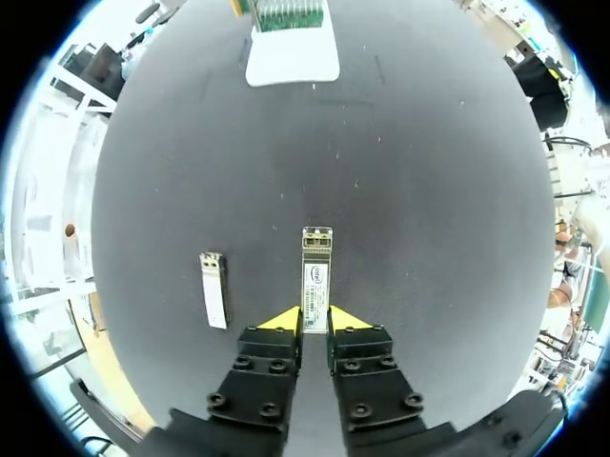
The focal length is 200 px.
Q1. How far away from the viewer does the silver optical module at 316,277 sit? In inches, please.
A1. About 4.1 inches.

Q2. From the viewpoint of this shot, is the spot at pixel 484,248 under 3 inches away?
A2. No.

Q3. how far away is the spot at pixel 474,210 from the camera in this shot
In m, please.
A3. About 0.134 meters.

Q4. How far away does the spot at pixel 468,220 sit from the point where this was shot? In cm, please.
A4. About 13.4 centimeters.

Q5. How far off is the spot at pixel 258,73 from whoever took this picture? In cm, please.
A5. About 12.9 centimeters.

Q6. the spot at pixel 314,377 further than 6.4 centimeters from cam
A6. Yes.

